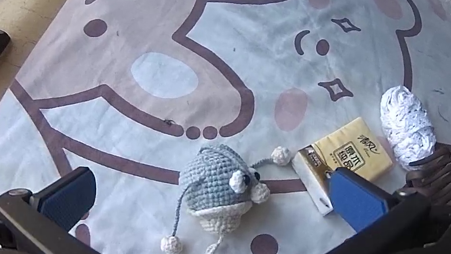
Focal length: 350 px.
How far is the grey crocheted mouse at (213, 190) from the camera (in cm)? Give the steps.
True size ≈ 5.1 cm
Edges: (185, 167), (242, 214)
Size in the image = √((242 − 185)² + (214 − 167)²) = 74 px
Distance from the camera = focal length × true size ÷ size in the image = 350 × 5.1 ÷ 74 = 24.1 cm
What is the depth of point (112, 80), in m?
0.320
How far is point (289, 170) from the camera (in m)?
0.286
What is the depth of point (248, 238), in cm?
25.2
